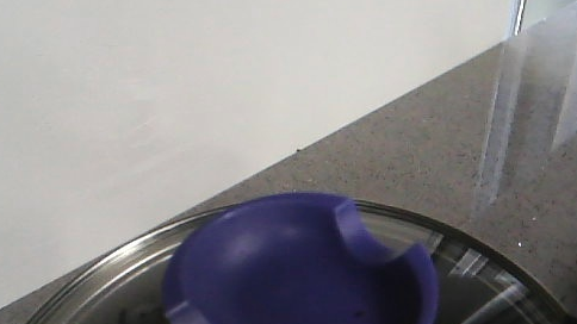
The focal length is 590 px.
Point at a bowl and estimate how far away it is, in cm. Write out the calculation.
Pixel: (298, 310)
Edges: (162, 297), (436, 297)
Apparent span = 436 − 162 = 274 px
True span ≈ 5.9 cm
Depth = focal length × true span / apparent span = 590 × 5.9 / 274 = 12.7 cm
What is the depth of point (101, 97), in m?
0.358
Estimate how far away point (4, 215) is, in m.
0.343
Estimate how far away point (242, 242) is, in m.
0.147
